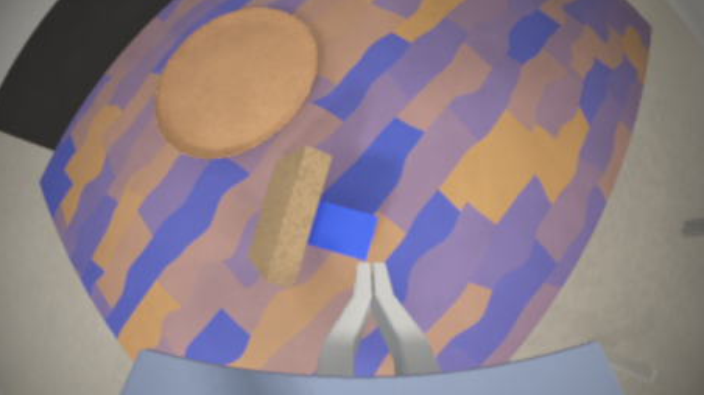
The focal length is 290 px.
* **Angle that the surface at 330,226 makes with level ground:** 0 degrees
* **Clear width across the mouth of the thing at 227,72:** 0.266m
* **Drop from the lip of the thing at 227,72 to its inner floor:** 0.015m
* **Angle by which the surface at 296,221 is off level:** 32 degrees
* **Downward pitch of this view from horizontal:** 80 degrees
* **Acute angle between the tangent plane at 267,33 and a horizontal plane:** 0 degrees
